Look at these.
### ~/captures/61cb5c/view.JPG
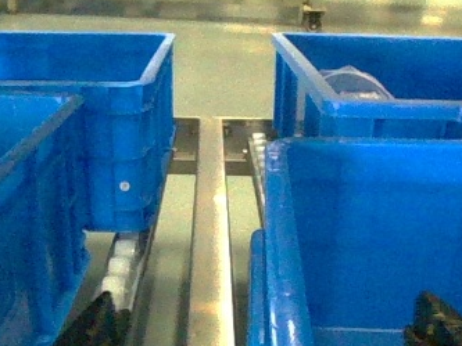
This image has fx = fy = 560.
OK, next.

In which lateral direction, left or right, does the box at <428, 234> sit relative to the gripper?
right
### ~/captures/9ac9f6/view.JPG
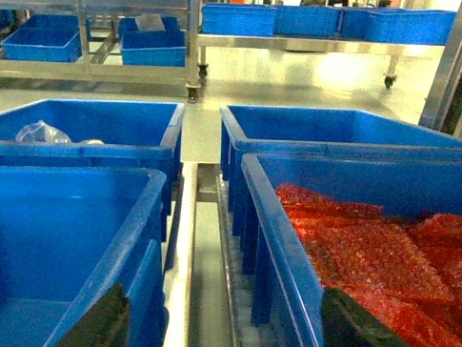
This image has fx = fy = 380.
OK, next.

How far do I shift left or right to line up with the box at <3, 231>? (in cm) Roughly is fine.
left 21
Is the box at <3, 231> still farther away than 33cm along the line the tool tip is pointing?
Nope
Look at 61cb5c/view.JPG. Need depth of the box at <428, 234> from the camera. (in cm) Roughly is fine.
41
